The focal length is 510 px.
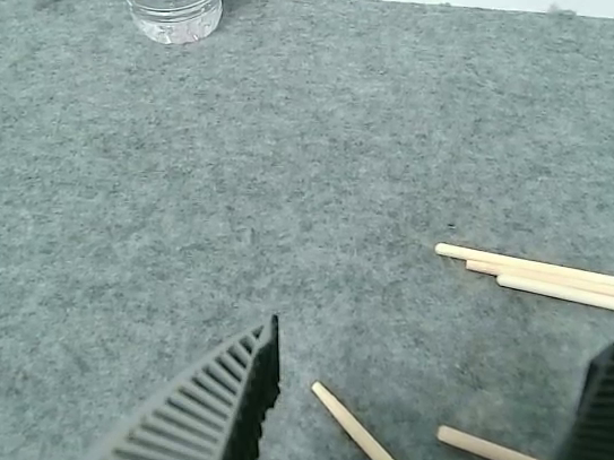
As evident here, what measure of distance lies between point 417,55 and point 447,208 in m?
0.115

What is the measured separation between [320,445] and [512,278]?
0.097 meters

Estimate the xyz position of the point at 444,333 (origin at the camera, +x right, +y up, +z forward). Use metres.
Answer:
(0.052, -0.039, 0.190)

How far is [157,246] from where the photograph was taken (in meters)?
0.217

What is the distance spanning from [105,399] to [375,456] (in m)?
0.095

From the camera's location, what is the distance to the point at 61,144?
0.257 metres

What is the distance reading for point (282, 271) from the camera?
20.8 cm

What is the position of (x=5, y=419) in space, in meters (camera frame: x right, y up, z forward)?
(-0.104, -0.065, 0.177)

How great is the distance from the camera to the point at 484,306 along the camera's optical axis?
0.643 feet

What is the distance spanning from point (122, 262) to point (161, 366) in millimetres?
50

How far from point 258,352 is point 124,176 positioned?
0.528ft

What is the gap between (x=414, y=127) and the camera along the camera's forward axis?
0.259m

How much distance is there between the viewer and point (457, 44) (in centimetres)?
30.3

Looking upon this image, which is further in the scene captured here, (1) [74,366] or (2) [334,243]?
(2) [334,243]

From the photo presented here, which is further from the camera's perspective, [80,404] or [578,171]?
[578,171]

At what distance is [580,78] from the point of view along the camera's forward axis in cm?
28.0

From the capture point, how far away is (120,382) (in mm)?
184

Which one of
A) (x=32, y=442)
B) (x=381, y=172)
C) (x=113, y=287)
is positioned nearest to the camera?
(x=32, y=442)

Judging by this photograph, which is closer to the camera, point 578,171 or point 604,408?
point 604,408

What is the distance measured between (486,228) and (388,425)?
0.095 meters

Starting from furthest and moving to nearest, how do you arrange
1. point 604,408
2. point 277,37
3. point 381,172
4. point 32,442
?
point 277,37 > point 381,172 > point 32,442 > point 604,408

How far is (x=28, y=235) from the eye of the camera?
224 millimetres

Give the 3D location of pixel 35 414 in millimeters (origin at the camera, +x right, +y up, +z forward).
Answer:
(-94, -64, 178)
